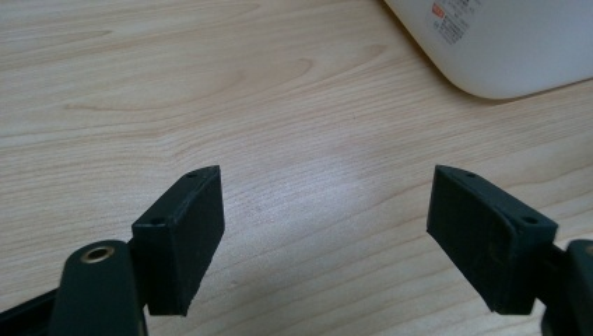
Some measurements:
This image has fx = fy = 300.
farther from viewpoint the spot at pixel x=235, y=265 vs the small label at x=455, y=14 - the small label at x=455, y=14
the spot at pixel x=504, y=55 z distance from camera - 0.14 m
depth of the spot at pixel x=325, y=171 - 0.15 m
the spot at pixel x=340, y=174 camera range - 0.15 m
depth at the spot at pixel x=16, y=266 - 0.12 m
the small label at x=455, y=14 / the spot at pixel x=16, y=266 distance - 0.23 m
